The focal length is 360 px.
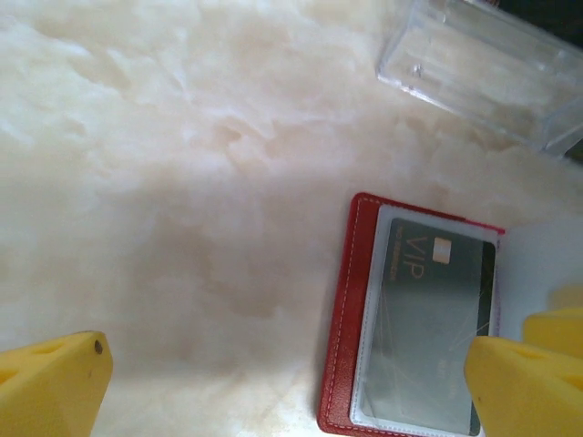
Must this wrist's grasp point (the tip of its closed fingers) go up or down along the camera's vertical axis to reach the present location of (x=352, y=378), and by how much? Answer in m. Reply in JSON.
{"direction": "down", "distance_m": 0.031}

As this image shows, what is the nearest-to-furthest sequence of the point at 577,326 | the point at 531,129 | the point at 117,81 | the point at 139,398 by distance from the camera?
the point at 577,326 → the point at 139,398 → the point at 117,81 → the point at 531,129

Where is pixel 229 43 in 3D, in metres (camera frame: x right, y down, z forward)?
(-0.028, -0.088, 0.176)

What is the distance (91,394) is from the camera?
87 millimetres

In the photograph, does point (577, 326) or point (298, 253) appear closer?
point (577, 326)

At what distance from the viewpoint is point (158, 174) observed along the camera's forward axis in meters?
0.159

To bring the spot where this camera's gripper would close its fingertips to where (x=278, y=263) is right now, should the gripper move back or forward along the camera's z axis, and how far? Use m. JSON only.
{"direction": "forward", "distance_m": 0.067}

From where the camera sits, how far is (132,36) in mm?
169

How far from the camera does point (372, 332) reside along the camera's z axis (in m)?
0.153

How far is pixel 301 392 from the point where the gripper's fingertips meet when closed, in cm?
7.0

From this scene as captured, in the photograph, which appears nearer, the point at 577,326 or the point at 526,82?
the point at 577,326

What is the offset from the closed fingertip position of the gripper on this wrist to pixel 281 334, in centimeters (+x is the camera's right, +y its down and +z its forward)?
(-0.3, 1.5, 6.1)

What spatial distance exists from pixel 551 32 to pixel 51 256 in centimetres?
26.5

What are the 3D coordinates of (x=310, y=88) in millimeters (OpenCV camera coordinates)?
(12, -66, 179)

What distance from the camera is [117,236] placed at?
0.497ft

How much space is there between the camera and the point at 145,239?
0.502ft

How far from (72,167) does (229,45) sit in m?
0.093

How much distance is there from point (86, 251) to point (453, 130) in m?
0.186

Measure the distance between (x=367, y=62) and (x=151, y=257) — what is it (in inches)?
5.69

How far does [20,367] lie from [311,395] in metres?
0.113

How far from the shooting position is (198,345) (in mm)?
149

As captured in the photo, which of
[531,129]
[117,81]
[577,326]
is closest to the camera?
[577,326]

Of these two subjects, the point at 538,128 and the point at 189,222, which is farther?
the point at 538,128

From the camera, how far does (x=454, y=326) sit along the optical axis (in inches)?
6.25

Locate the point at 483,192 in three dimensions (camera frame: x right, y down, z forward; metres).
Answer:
(0.102, -0.015, 0.184)

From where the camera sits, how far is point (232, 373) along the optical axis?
5.86 inches

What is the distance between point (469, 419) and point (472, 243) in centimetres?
7.7
